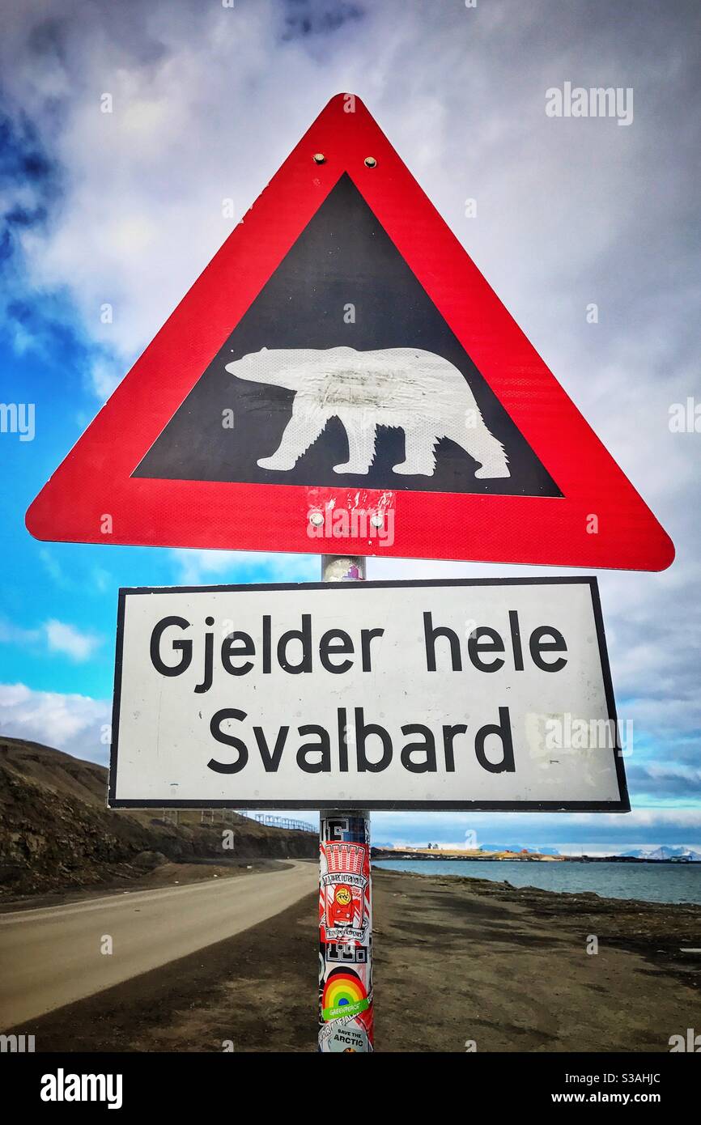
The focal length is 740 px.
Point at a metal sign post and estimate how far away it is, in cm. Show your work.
Position in the image: (346, 906)
Edges: (342, 558), (346, 1050)
Size in pixels = √((346 − 342)² + (1050 − 558)²) = 492 px
True size ≈ 63.0 cm
Depth = focal length × true size ÷ size in pixels = 740 × 63.0 ÷ 492 = 94.8 cm
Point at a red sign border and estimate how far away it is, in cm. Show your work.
Position in the image: (291, 504)
Edges: (125, 378), (606, 450)
Size in pixels = √((606 − 125)² + (450 − 378)²) = 486 px
True size ≈ 72.7 cm
Depth = focal length × true size ÷ size in pixels = 740 × 72.7 ÷ 486 = 110.7 cm
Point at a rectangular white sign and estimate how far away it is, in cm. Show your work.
Position in the image: (366, 698)
Edges: (118, 698), (613, 703)
Size in pixels = √((613 − 118)² + (703 − 698)²) = 495 px
True size ≈ 64.1 cm
Depth = focal length × true size ÷ size in pixels = 740 × 64.1 ÷ 495 = 95.8 cm
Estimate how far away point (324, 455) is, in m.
1.080
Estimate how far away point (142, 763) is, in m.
0.949
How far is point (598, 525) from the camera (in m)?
1.081
